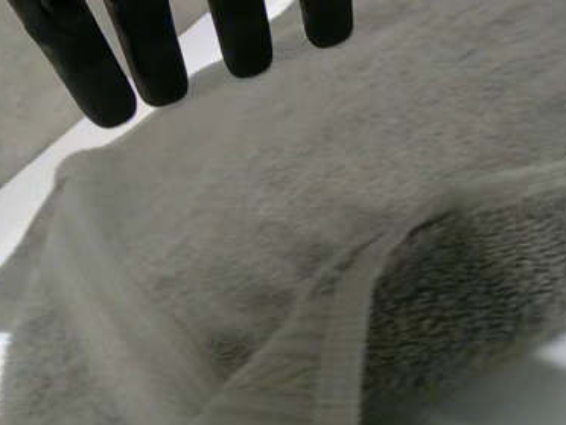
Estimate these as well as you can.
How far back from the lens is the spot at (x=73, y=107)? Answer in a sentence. The range from the camera to the spot at (x=73, y=107) is 25.9 in.
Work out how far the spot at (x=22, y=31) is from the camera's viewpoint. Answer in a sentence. In camera coordinates, the spot at (x=22, y=31) has a depth of 24.3 in.
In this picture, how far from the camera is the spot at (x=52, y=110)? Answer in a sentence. Measured from the camera, the spot at (x=52, y=110) is 25.4 in away.
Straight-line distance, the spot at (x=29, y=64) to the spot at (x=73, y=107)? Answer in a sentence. In the real scene, the spot at (x=29, y=64) and the spot at (x=73, y=107) are separated by 2.3 in, point to point.
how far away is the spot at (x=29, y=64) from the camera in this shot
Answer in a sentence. The spot at (x=29, y=64) is at a depth of 24.7 in.
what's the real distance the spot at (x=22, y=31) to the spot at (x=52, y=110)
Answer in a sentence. A string stretched from the spot at (x=22, y=31) to the spot at (x=52, y=110) would measure 3.2 in.
